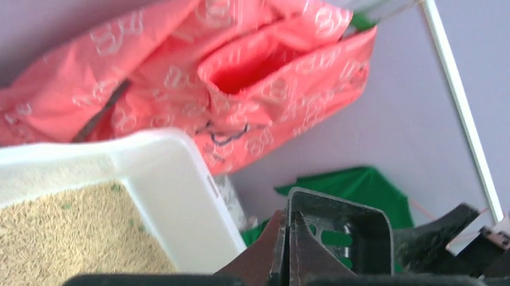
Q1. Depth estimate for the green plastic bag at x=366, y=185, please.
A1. 71.6 cm

